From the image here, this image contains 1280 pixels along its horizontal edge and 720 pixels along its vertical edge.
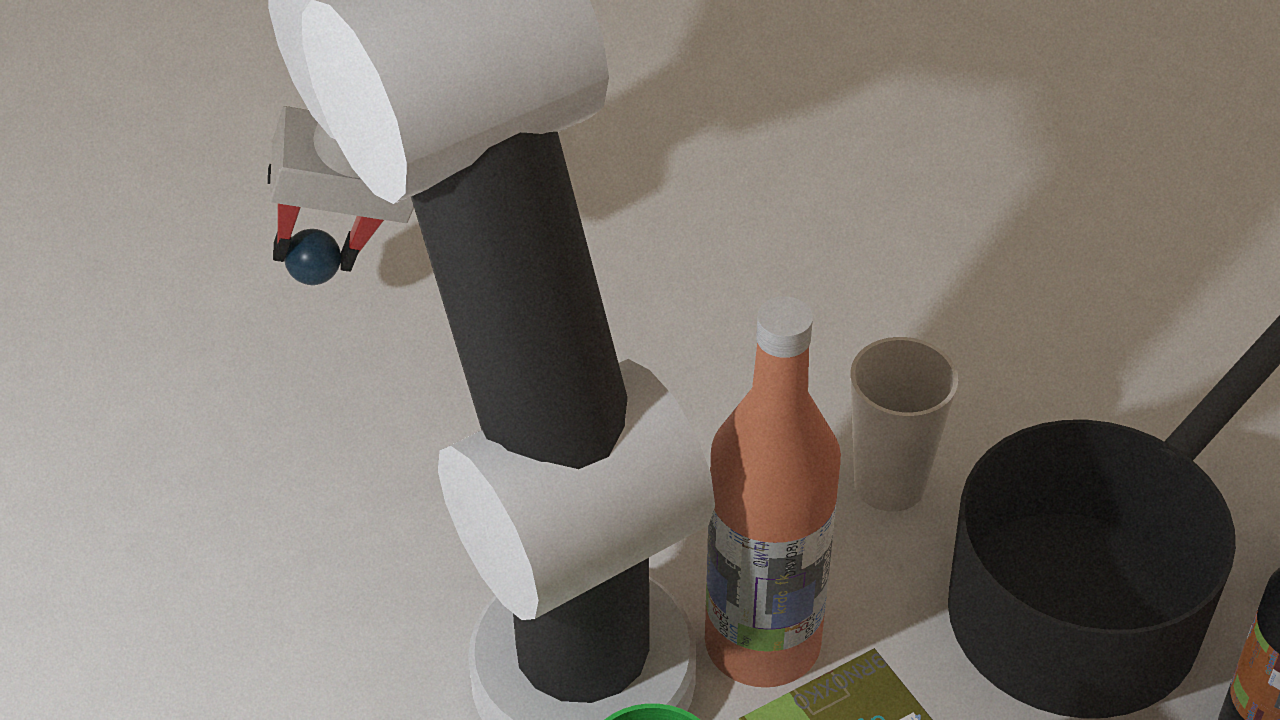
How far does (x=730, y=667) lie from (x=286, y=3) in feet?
1.624

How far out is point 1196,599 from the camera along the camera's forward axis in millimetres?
1339

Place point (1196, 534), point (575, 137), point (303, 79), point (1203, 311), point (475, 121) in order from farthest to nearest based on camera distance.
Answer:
point (575, 137), point (1203, 311), point (1196, 534), point (303, 79), point (475, 121)

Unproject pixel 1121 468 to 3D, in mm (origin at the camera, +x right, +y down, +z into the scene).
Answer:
(318, 72, 1352)

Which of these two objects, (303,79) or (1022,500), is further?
(1022,500)

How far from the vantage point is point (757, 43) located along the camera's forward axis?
1.752 m

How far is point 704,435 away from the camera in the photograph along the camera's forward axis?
1.450 meters

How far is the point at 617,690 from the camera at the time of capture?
125.8 cm

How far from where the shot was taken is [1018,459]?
134.3cm

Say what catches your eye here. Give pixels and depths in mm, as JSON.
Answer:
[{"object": "pot", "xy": [1097, 555], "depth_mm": 1371}, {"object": "cup", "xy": [894, 436], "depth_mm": 1333}]

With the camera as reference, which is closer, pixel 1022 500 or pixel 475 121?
pixel 475 121

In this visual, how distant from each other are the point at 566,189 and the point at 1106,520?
0.515m

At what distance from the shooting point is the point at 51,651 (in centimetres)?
132.7

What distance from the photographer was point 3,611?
4.424 ft

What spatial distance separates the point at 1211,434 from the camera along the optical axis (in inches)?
52.20

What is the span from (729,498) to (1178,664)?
316 mm

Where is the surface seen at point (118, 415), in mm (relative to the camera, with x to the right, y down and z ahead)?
(-374, 40, 1465)

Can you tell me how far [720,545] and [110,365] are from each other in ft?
1.727
